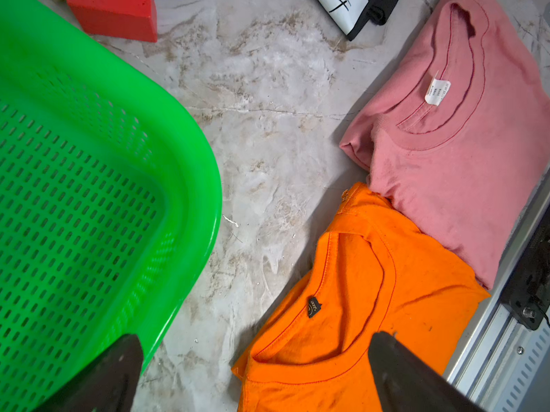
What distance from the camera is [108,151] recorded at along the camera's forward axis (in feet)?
0.61

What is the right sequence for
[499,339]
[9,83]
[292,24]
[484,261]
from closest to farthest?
1. [9,83]
2. [292,24]
3. [484,261]
4. [499,339]

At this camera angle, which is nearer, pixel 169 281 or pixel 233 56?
pixel 169 281

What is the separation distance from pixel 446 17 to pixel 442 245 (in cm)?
23.9

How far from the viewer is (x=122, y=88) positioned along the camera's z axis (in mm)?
114

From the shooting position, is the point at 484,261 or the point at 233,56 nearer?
the point at 233,56

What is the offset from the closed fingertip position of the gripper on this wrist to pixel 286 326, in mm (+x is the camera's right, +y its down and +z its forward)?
(17, 56, 128)

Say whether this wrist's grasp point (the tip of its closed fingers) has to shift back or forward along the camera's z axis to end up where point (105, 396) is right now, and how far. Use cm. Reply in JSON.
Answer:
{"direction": "back", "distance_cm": 2.8}

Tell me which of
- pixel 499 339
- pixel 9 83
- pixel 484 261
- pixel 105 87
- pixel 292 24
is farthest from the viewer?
pixel 499 339

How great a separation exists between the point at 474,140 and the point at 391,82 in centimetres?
12.3

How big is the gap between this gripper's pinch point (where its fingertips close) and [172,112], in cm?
11.4

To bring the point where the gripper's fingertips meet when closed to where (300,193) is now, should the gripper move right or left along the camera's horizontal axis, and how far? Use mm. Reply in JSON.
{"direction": "right", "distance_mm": 33}

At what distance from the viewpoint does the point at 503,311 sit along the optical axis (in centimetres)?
33.1

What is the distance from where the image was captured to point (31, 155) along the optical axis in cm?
17.0

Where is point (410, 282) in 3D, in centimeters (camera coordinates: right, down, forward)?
(14.4, 7.7, 25.7)

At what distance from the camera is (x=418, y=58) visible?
26.8 centimetres

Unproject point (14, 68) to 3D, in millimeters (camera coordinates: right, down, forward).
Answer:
(-168, -83, 138)

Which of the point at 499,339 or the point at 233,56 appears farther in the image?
the point at 499,339

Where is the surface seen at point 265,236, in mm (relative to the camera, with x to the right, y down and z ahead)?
(-10, 29, 230)

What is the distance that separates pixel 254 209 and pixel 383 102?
173mm

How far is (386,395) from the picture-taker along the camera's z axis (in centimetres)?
8.6

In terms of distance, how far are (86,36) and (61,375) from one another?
23.2 cm

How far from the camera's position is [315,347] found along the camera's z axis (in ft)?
0.74

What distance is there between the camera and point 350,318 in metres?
0.23

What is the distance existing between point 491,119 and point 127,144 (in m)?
0.40

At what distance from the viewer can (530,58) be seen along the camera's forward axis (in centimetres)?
31.8

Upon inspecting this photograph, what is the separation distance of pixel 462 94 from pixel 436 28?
7.5cm
